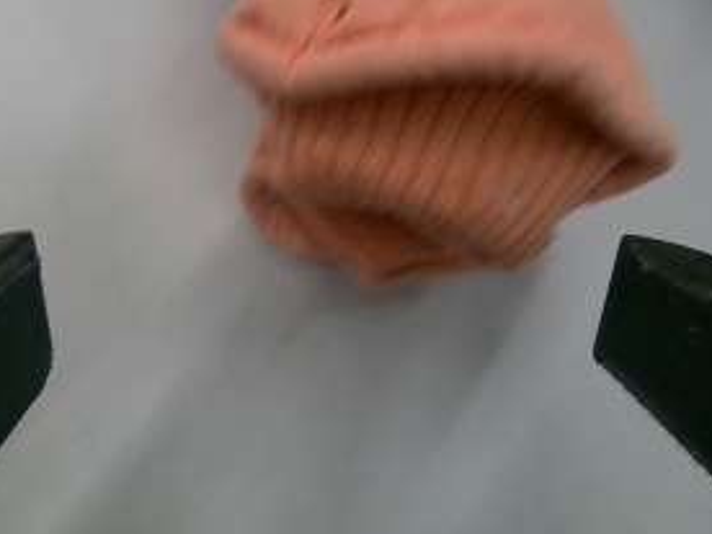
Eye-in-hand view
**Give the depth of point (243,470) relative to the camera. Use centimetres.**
Roughly 14.5 cm from the viewpoint.

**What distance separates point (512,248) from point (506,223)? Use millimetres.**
roughly 8 mm

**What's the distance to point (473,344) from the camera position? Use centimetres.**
Roughly 17.5 cm from the viewpoint.

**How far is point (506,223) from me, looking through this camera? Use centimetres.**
That's 12.3 cm.

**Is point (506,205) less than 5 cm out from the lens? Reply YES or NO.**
NO

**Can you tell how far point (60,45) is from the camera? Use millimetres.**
Around 187 mm.

